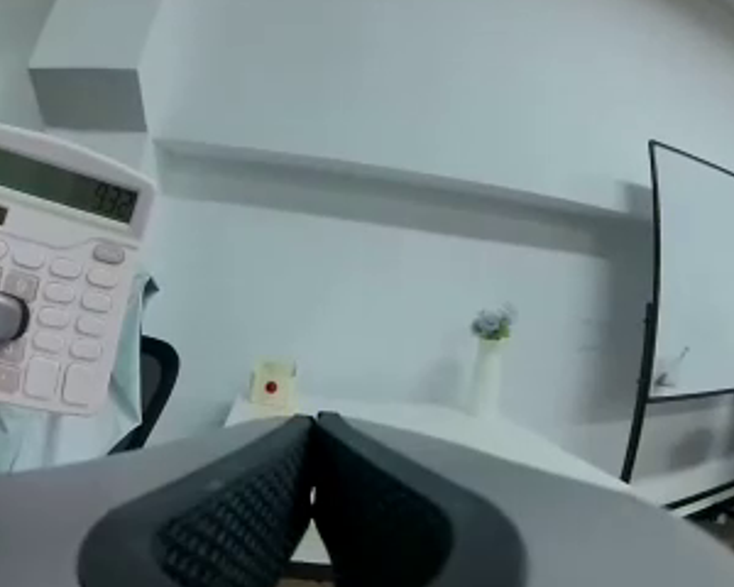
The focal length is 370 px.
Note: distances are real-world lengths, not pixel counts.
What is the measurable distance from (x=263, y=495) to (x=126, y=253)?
0.621ft

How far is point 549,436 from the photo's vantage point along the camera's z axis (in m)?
1.410

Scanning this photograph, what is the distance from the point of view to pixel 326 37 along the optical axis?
109.6 cm

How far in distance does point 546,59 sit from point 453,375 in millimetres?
1305

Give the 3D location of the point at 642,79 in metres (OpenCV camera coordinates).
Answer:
(1.339, -0.951, 1.372)

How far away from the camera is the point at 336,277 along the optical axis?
4.153 ft

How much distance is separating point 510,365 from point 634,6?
6.472 ft

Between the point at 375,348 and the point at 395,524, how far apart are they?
1223 millimetres

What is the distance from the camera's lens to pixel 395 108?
114.0 centimetres

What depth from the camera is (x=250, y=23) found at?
3.428ft

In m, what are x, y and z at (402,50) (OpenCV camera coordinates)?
(0.144, -0.862, 1.148)

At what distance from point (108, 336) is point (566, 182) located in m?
1.455

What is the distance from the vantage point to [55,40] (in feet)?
2.465

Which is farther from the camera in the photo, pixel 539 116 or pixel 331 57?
pixel 539 116

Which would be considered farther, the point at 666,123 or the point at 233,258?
the point at 666,123

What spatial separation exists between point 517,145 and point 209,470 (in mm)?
1405

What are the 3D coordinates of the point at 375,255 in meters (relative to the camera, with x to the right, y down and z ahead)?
(0.031, -0.132, 1.291)

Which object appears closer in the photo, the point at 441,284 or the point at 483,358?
the point at 483,358

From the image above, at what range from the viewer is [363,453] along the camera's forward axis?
0.085 meters

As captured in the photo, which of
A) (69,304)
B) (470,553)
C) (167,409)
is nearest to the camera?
(470,553)

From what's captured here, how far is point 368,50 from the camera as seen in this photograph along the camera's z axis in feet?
3.687

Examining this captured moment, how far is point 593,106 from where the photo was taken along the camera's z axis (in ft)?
4.269

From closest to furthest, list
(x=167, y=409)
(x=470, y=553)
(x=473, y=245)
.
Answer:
(x=470, y=553) < (x=167, y=409) < (x=473, y=245)
